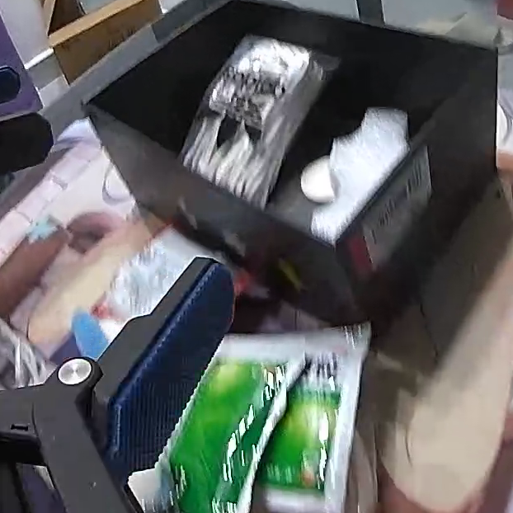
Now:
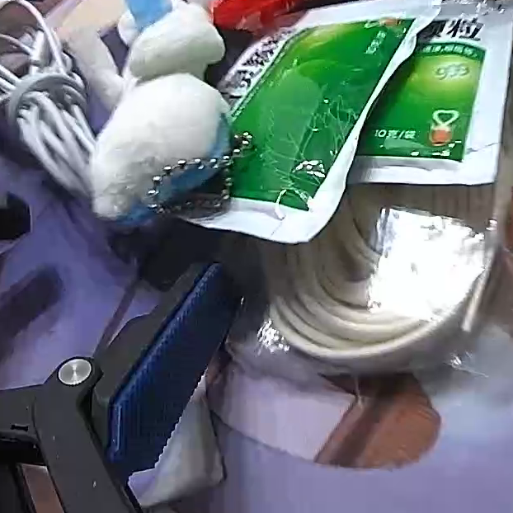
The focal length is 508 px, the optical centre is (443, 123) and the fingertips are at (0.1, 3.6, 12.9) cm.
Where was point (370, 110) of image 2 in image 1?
[260, 452]
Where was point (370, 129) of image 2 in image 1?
[263, 465]
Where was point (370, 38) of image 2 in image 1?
[255, 388]
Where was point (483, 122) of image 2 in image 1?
[336, 463]
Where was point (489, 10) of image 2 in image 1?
[346, 341]
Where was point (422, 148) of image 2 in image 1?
[298, 484]
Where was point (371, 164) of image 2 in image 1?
[266, 494]
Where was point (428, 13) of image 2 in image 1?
[295, 358]
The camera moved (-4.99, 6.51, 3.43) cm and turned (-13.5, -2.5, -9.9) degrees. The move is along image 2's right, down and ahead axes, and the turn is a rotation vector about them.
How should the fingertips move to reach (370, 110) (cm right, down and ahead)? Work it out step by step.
Same point in image 1: (260, 452)
Lens distortion: too large to triangulate
Depth by eye ≈ 11.6 cm
Right of the camera = (x − centre x) × depth / focal length = (370 − 443) × 11.6 / 508 = -1.7 cm
Down from the camera = (y − centre y) × depth / focal length = (110 − 123) × 11.6 / 508 = -0.3 cm
Offset = (right, down, depth) − fingertips = (-1.7, -0.3, 11.6) − (0.1, 3.6, 12.9) = (-1.8, -3.9, -1.3) cm
Between the fingers? no
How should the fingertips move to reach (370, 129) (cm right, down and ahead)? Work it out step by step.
Same point in image 1: (263, 465)
Lens distortion: too large to triangulate
Depth by eye ≈ 11.6 cm
Right of the camera = (x − centre x) × depth / focal length = (370 − 443) × 11.6 / 508 = -1.7 cm
Down from the camera = (y − centre y) × depth / focal length = (129 − 123) × 11.6 / 508 = 0.1 cm
Offset = (right, down, depth) − fingertips = (-1.7, 0.1, 11.6) − (0.1, 3.6, 12.9) = (-1.8, -3.5, -1.3) cm
Between the fingers? no
